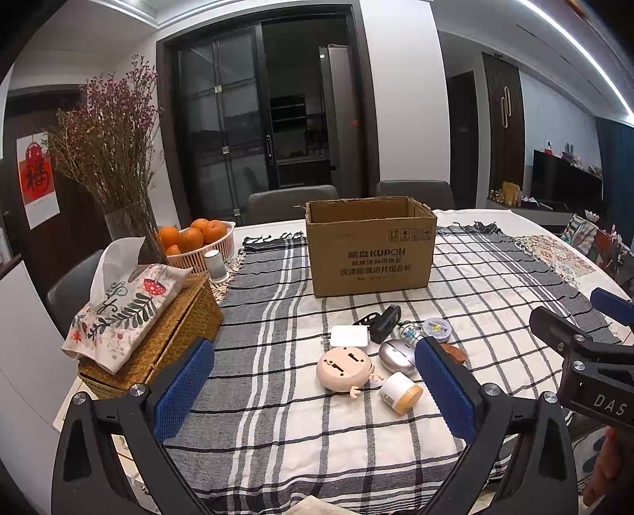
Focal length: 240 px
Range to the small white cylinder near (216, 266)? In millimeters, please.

about 538 mm

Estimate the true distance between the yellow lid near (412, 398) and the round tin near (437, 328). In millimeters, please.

about 143 mm

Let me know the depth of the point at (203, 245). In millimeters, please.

about 593 mm

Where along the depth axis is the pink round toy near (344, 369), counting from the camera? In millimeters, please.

about 277 mm

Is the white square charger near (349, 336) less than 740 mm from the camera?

yes

